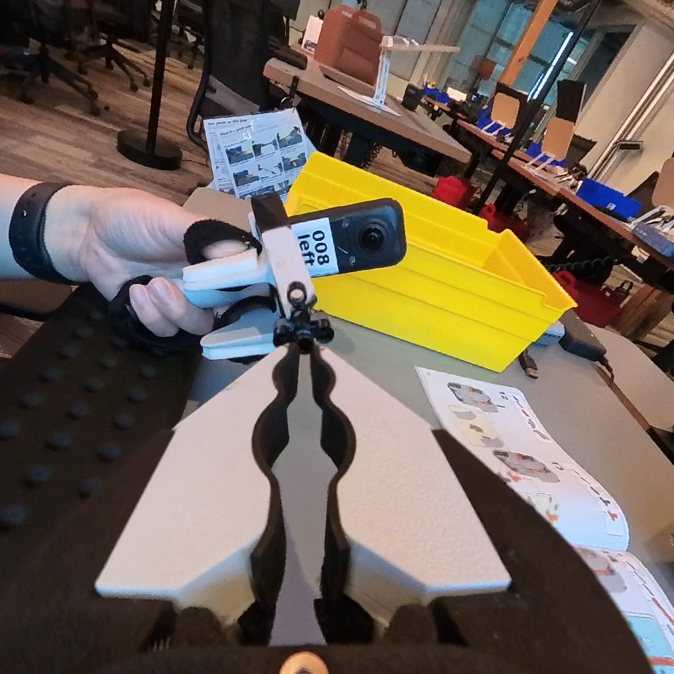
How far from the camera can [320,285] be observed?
421 mm

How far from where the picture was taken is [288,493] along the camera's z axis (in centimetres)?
24.8

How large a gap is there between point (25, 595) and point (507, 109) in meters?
5.069

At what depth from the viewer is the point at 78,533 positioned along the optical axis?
0.066 metres

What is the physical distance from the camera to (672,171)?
2351 mm

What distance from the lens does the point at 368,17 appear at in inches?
98.71

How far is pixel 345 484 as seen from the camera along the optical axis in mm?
79

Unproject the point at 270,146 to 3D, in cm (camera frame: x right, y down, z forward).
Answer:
(-22.9, -61.6, 147.8)

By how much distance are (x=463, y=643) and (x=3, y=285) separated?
0.530 m

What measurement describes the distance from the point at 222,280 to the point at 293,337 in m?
0.060

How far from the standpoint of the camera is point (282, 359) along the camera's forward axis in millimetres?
122

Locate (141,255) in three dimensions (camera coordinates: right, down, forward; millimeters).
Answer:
(-120, -48, 258)

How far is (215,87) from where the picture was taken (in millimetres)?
1996

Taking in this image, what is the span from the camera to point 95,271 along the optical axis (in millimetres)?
271

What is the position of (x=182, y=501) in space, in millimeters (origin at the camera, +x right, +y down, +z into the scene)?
(-29, 30, 74)

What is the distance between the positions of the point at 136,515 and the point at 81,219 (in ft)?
0.841
